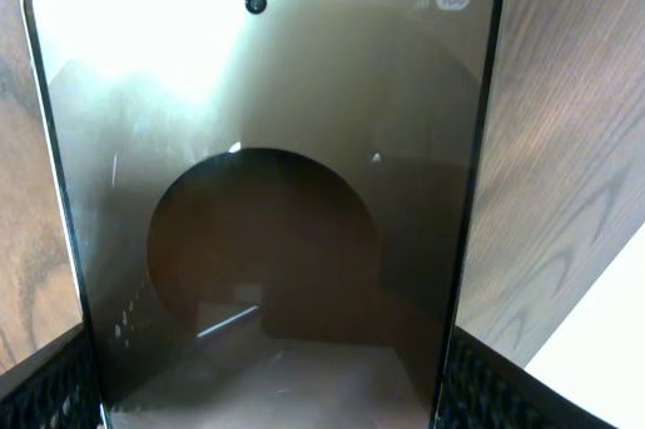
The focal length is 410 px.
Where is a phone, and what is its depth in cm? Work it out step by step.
Position in the image: (264, 104)
Edges: (60, 203), (471, 203)
Apparent size = 471 - 60 = 411 px
Physical size: about 7.6 cm
Depth = focal length * physical size / apparent size = 410 * 7.6 / 411 = 7.6 cm
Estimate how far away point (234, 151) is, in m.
0.072
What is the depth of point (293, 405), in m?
0.088
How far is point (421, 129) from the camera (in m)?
0.070
